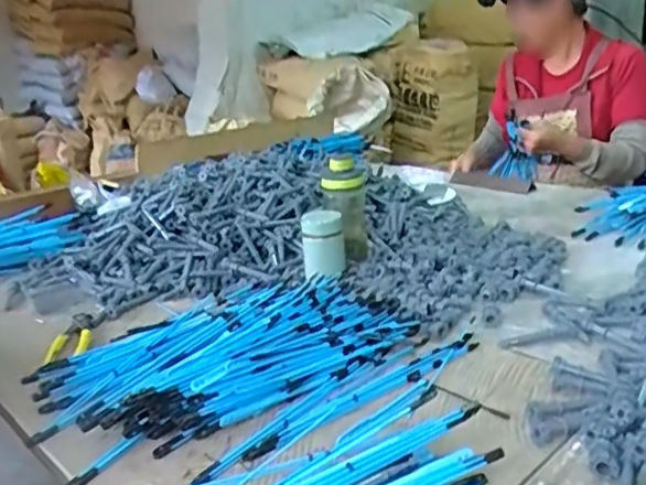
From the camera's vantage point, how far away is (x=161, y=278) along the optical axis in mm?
1015

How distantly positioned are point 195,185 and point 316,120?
59.98 inches

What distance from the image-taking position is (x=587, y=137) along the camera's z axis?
153.5 centimetres

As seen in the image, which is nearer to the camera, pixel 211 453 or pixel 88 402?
pixel 211 453

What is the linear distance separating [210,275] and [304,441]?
0.462 metres

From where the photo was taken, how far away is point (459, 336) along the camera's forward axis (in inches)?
31.26

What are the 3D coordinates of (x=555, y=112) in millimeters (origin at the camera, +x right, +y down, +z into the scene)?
(584, -326, 1567)

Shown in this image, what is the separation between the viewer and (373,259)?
3.348 feet

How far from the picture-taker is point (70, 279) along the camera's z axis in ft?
3.469

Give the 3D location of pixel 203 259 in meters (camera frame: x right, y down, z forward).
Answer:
(-0.199, 0.028, 1.039)

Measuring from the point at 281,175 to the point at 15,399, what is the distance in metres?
0.638

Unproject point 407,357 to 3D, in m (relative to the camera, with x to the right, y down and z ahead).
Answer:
(0.102, 0.140, 0.755)

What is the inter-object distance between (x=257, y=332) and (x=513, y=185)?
1.035 metres

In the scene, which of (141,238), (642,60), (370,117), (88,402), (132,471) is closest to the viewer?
(132,471)

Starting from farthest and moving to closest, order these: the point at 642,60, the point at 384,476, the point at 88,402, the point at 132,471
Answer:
the point at 642,60
the point at 88,402
the point at 132,471
the point at 384,476

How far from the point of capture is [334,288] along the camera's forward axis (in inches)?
32.71

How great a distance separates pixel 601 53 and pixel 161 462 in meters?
1.421

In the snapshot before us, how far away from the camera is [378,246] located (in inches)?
41.41

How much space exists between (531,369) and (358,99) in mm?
2264

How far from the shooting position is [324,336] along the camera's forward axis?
2.360 feet

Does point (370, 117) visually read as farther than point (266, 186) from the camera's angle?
Yes

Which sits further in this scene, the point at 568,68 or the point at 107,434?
the point at 568,68

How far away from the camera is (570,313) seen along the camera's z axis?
816 mm
